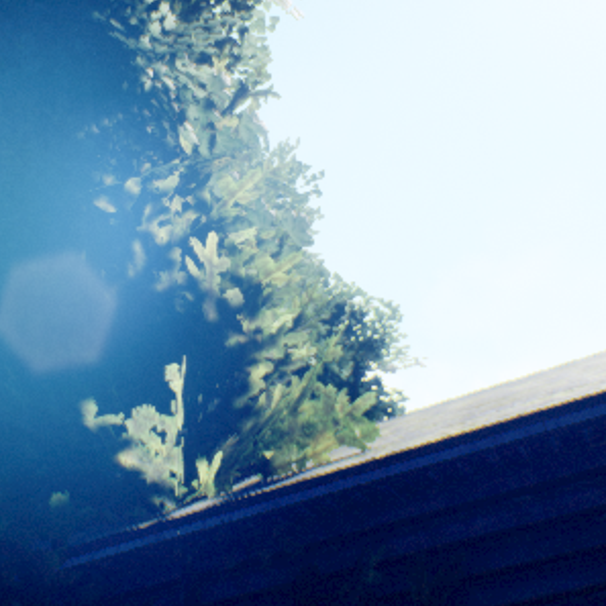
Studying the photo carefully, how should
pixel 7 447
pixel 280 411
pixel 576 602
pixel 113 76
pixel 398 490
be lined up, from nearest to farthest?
1. pixel 576 602
2. pixel 398 490
3. pixel 280 411
4. pixel 7 447
5. pixel 113 76

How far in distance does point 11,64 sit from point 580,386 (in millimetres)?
7963

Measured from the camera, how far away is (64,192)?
810 cm

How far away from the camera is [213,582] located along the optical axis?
643 centimetres

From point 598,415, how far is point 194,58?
280 inches

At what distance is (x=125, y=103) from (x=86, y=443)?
4.38 m

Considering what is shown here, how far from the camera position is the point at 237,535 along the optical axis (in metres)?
6.37

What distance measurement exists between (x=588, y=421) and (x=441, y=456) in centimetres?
96

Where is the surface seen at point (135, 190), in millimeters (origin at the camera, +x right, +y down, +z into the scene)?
(-1894, -1261, 7022)

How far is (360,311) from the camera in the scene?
79.1 feet

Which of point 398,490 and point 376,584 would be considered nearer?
point 376,584

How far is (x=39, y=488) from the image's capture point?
25.2 ft

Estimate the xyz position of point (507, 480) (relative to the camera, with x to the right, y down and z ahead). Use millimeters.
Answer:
(1586, 1377, 5952)

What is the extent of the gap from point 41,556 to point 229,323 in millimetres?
3167

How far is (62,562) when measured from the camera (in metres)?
5.61

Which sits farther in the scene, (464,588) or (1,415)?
(1,415)

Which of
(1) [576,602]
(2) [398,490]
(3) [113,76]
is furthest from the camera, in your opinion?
(3) [113,76]

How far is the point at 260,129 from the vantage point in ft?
30.3

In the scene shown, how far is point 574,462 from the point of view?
19.2 feet

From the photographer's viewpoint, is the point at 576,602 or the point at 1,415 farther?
the point at 1,415

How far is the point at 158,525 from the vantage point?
538cm

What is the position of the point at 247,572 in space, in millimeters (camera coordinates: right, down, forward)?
(-543, 2280, 6107)

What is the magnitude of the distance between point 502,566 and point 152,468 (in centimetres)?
295
